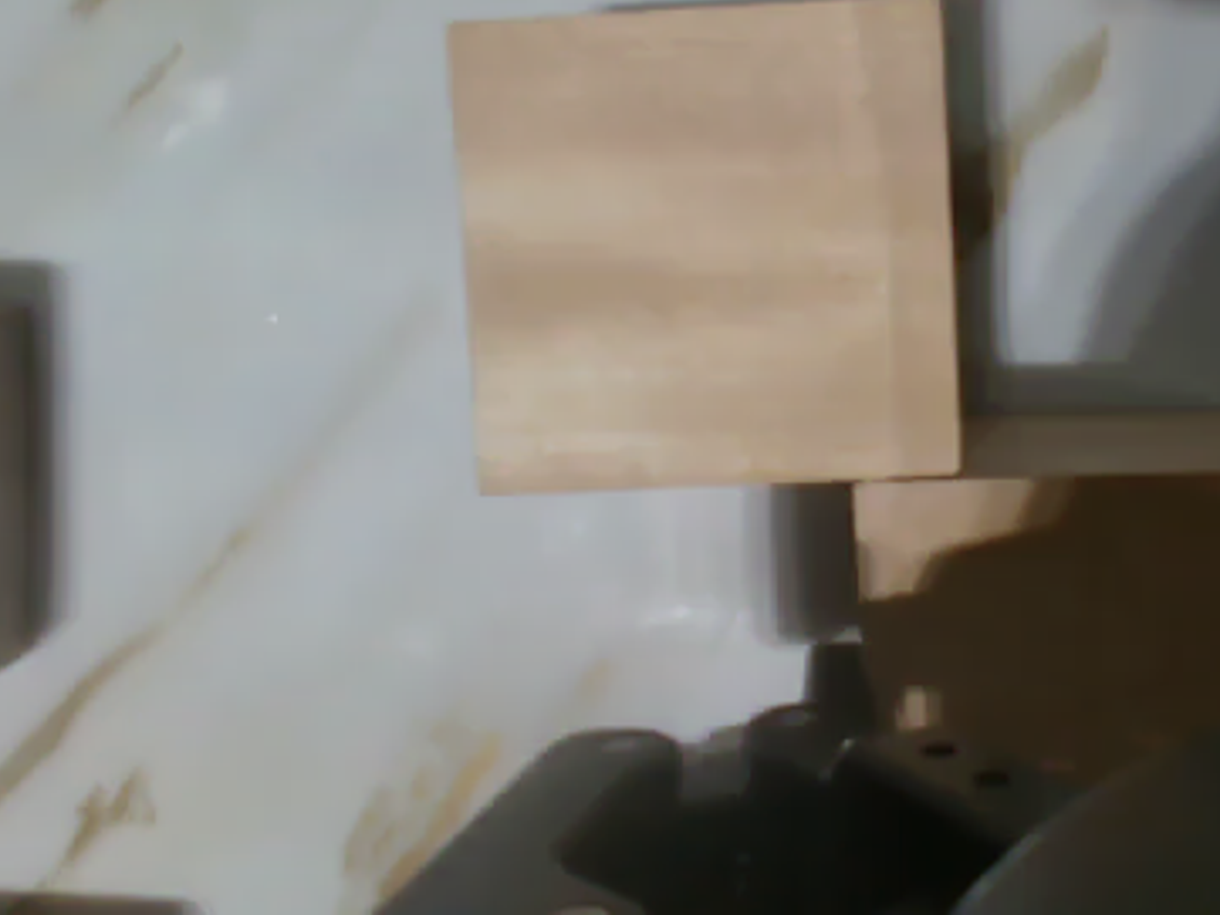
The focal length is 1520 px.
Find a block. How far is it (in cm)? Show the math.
Location: (704, 143)
Edge pixels: (469, 262), (948, 233)
Apparent size = √((948 − 469)² + (262 − 233)²) = 480 px
Actual size ≈ 6.0 cm
Depth = focal length × actual size ÷ apparent size = 1520 × 6.0 ÷ 480 = 19.0 cm
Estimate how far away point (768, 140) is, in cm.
19.0
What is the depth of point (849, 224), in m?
0.190
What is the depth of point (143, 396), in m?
0.256
